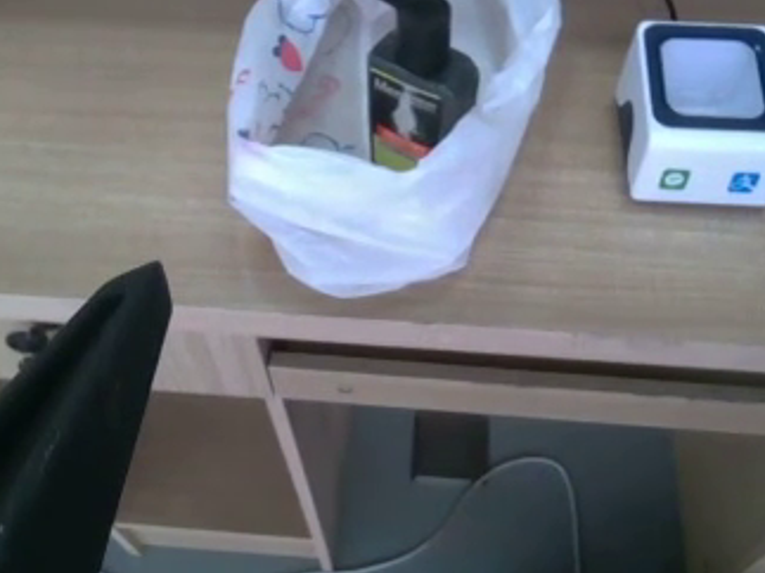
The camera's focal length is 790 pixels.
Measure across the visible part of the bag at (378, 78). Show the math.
Actual span ≈ 19.9 cm
Edges: (244, 24), (523, 137)
Span in the image = √((523 − 244)² + (137 − 24)²) = 301 px
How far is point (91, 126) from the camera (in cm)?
56.9
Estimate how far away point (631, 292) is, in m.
0.493
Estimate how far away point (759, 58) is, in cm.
51.7
